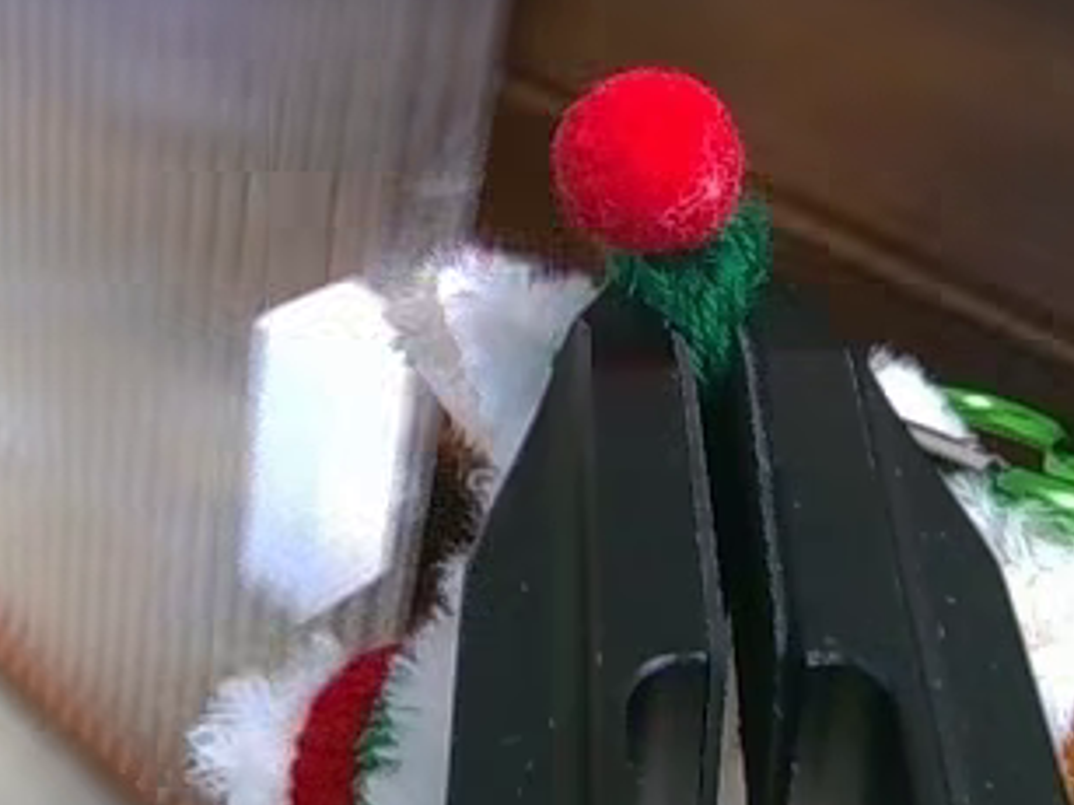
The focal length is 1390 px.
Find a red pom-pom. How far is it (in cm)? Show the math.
Pixel: (648, 155)
Edges: (554, 161), (743, 161)
Apparent size = 743 - 554 = 189 px
Actual size ≈ 1.3 cm
Distance from the camera = focal length * actual size / apparent size = 1390 * 1.3 / 189 = 9.6 cm
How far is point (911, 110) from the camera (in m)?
0.368
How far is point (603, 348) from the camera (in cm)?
9.1
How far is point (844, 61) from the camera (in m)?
0.377
